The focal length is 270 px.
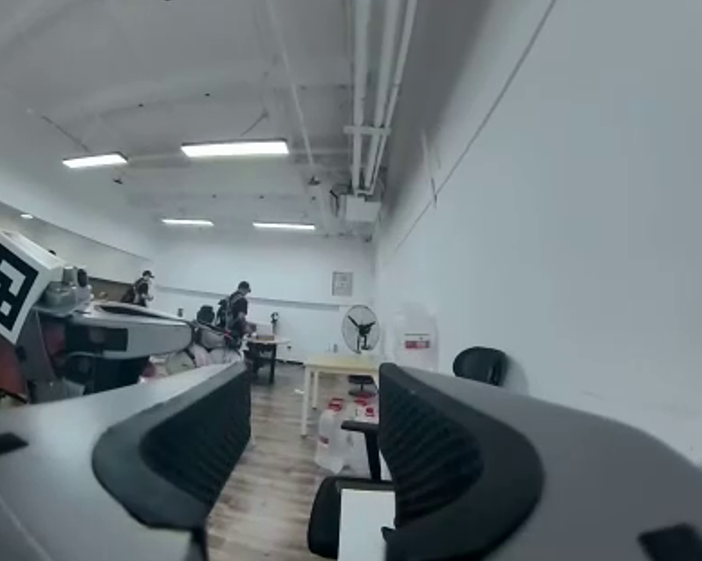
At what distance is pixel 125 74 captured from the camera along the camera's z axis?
2.019m

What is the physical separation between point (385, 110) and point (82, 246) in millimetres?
6663

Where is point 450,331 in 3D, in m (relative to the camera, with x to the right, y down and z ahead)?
(0.612, 0.317, 1.690)

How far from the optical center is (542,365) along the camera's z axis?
0.809 m

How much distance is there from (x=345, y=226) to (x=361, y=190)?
2.135 m

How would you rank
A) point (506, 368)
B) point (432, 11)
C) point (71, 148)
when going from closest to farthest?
point (506, 368)
point (432, 11)
point (71, 148)

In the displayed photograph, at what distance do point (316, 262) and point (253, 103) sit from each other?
3.535 m

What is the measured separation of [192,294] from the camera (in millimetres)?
5735

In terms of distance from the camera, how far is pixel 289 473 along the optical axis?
2.012 metres

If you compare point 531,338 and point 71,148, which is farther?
point 71,148

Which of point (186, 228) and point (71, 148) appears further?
point (186, 228)

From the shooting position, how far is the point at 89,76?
188.2 centimetres

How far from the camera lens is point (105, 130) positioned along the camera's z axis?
9.380 ft

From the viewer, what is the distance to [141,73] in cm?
205.4

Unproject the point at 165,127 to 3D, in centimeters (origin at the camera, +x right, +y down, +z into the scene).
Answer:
(-263.3, -215.2, 298.5)

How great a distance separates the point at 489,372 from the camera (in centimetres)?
98.1

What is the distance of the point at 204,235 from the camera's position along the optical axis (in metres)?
5.702

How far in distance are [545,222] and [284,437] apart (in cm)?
297.1

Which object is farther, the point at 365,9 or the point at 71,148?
the point at 71,148

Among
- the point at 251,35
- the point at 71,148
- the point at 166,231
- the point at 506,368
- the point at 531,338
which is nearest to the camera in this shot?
the point at 531,338

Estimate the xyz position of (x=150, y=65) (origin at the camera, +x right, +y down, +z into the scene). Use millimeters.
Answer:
(-2190, -2354, 1985)

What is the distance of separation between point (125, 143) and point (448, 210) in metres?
4.892

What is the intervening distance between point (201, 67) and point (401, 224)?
293.4 centimetres
